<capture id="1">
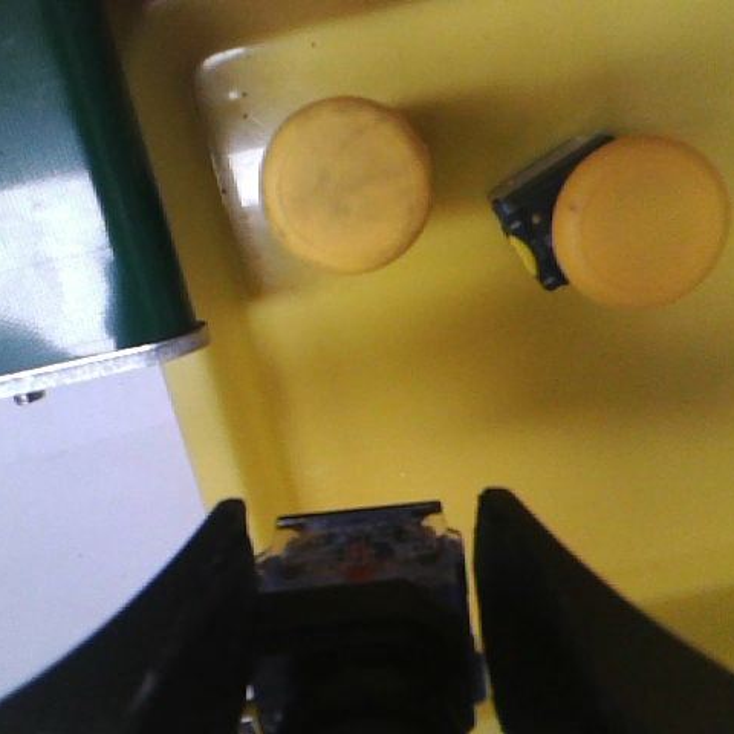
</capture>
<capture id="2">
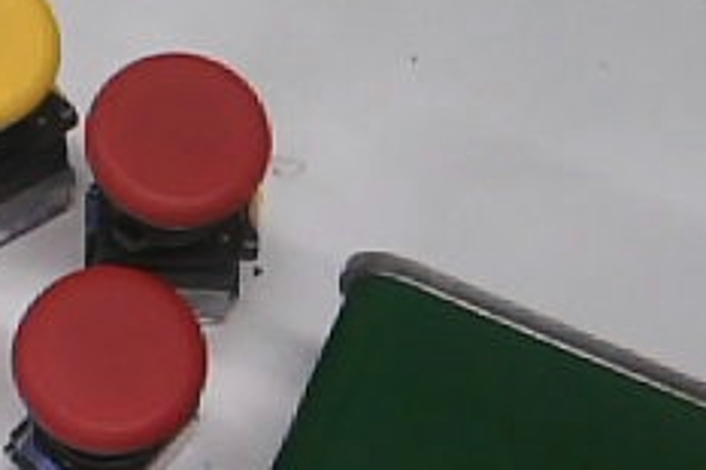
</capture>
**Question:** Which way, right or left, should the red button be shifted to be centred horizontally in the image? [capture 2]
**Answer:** right

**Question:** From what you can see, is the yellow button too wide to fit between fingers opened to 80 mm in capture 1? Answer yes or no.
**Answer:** no

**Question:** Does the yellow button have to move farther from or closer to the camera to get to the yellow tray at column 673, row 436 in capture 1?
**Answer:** farther

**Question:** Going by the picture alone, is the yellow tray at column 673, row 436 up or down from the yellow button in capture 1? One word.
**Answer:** down

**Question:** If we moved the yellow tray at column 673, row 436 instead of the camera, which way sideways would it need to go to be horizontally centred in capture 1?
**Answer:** left

